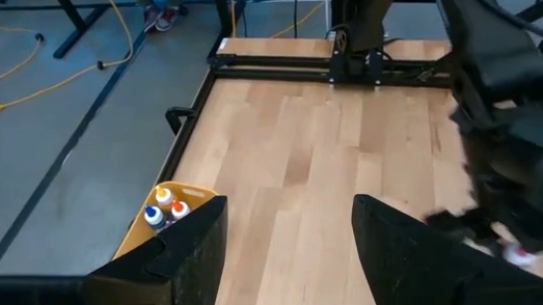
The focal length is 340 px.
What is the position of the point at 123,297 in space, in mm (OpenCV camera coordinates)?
(-21, 20, 46)

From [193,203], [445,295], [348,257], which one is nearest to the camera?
[445,295]

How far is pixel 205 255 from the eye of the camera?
8.7cm

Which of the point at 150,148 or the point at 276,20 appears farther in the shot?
the point at 276,20

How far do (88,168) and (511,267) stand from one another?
6.978 feet

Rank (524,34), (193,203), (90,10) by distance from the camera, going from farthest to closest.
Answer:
(90,10) > (193,203) > (524,34)

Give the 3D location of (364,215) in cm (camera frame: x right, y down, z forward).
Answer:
(2.6, 1.8, 9.7)

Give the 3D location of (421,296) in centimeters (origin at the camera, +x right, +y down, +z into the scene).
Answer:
(3.1, 3.0, 7.2)

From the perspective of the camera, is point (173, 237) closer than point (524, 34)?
Yes

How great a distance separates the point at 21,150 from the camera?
2.046m

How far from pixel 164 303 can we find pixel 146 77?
98.83 inches

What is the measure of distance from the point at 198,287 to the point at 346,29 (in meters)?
0.782

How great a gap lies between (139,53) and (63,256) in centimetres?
160.8

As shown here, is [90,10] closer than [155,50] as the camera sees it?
No

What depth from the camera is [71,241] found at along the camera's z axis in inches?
63.08

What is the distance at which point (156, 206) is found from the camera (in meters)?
0.564

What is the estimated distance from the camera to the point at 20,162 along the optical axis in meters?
1.983

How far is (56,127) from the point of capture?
7.038 ft

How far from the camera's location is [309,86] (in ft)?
2.771

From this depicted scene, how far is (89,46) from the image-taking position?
270.4 centimetres

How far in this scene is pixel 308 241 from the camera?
60.2cm

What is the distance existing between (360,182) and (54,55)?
294.3 centimetres

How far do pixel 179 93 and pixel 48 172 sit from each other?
2.995 feet
